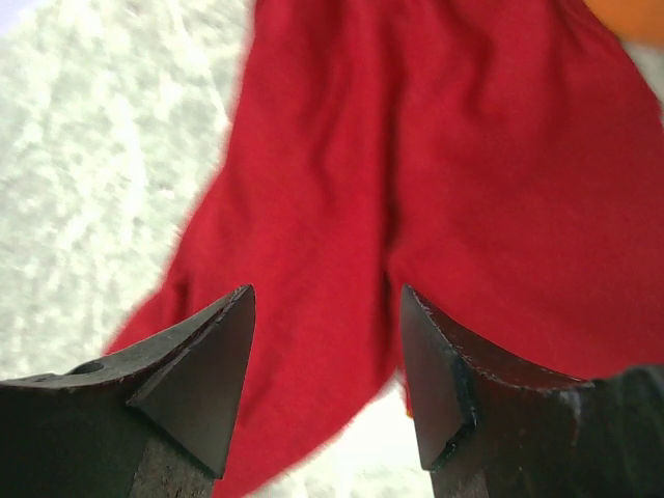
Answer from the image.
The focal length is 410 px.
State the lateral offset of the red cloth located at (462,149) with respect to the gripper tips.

Probably 88 mm right.

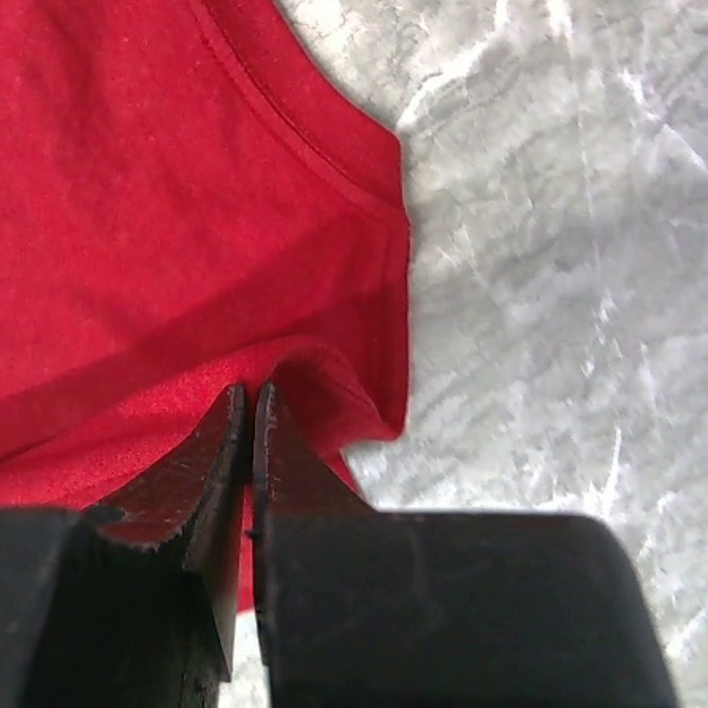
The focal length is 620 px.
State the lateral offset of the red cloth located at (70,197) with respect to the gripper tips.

Probably 68 mm left.

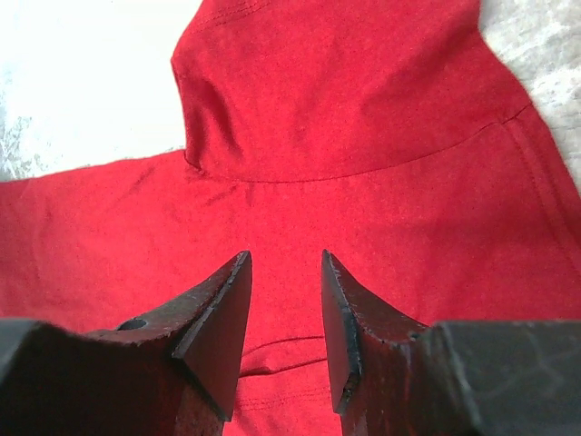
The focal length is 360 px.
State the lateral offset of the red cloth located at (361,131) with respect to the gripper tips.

Probably 43 mm right.

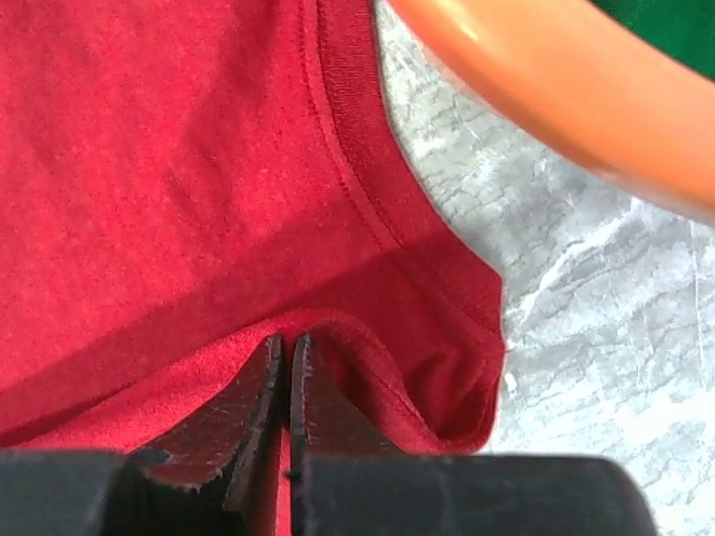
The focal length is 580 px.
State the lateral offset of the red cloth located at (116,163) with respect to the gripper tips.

Probably 71 mm left.

